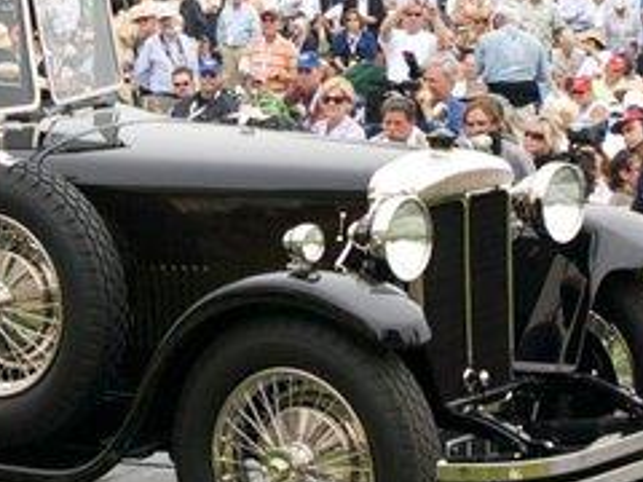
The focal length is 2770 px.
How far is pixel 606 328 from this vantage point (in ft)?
31.1

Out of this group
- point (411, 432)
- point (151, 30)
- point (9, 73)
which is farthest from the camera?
point (151, 30)

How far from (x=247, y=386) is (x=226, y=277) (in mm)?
534

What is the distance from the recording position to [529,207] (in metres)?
9.35

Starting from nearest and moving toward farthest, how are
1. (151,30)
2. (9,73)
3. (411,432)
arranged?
1. (411,432)
2. (9,73)
3. (151,30)

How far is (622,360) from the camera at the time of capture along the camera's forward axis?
31.4 ft

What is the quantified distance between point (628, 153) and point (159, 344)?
683 cm

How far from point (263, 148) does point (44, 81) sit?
0.99m

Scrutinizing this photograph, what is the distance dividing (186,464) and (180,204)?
2.85ft

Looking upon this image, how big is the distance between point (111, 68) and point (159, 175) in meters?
1.14

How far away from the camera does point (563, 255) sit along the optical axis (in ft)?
30.9

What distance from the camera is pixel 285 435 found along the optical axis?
844 centimetres

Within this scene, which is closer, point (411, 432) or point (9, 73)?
point (411, 432)

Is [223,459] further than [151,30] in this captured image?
No

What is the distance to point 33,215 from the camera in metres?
8.62

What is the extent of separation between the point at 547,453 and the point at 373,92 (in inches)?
516

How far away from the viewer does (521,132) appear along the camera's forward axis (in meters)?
15.5

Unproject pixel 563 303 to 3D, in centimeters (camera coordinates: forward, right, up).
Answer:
(945, 81, -21)

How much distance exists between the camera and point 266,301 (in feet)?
27.4

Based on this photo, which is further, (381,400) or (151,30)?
(151,30)

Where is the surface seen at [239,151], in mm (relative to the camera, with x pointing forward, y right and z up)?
(9053, -266, 293)

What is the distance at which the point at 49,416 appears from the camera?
874cm

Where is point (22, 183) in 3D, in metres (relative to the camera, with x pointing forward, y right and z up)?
(8.65, -0.93, 0.18)
